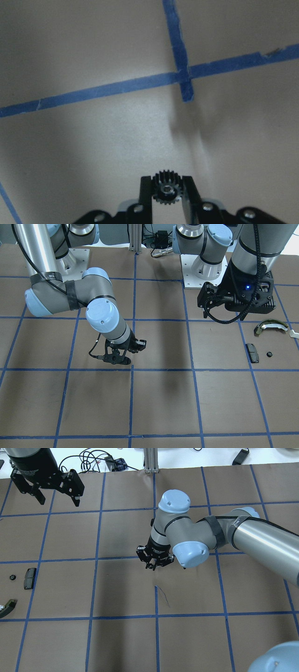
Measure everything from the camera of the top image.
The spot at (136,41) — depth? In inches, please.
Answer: 6.6 inches
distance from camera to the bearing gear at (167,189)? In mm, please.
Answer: 156 millimetres
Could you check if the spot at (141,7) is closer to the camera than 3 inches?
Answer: no
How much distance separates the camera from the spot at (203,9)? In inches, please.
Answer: 5.9 inches
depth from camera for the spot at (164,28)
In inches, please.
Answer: 6.3 inches
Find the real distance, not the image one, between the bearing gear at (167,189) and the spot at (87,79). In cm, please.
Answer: 11.1 centimetres
